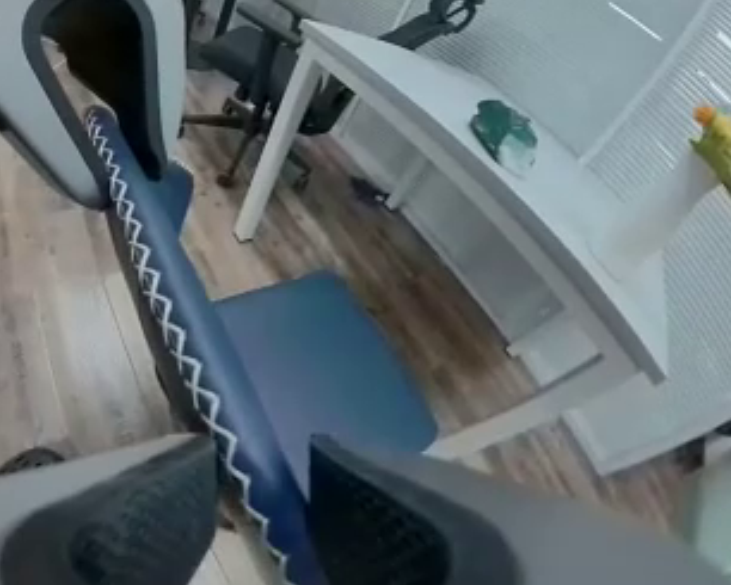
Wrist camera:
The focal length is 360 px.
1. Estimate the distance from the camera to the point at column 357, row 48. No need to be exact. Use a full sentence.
The camera is 733 mm from the point at column 357, row 48.
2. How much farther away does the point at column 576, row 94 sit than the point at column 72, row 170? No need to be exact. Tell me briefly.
Depth difference is 1146 mm.
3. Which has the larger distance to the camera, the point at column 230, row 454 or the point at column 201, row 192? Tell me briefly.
The farther one is the point at column 201, row 192.
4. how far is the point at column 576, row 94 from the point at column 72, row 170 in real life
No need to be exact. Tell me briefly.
Looks like 1650 mm.
